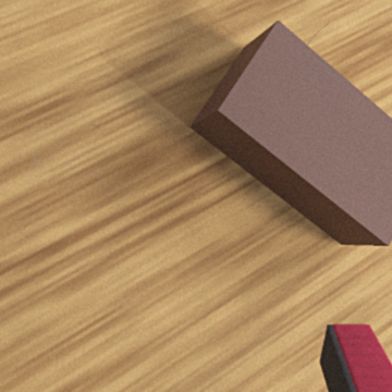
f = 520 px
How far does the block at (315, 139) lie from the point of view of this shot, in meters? 0.173
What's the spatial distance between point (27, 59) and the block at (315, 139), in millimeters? 98
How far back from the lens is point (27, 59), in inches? 6.6
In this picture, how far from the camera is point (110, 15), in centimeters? 18.0
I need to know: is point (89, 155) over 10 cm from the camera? yes
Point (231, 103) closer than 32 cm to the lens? yes
